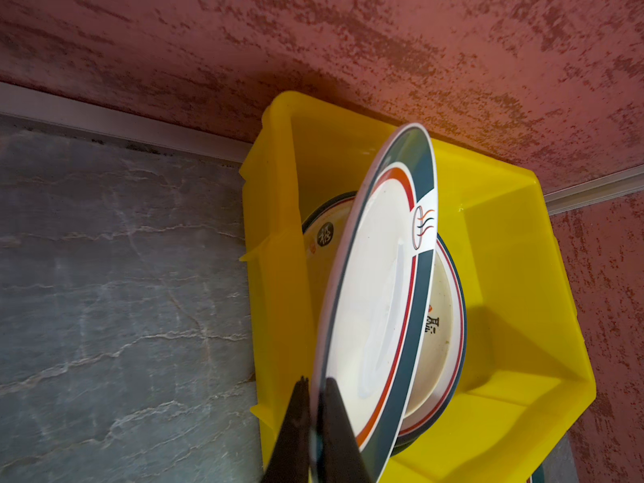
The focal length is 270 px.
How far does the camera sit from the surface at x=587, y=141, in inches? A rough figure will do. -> It's about 13 in away.
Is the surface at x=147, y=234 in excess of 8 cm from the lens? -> yes
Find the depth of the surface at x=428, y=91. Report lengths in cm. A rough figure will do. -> About 22 cm from the camera.
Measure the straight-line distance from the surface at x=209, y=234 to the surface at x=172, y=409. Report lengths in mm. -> Somewhere around 113 mm.
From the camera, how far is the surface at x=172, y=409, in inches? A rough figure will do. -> Roughly 7 in.
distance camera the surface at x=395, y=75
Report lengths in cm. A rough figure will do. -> The camera is 20 cm from the surface at x=395, y=75.
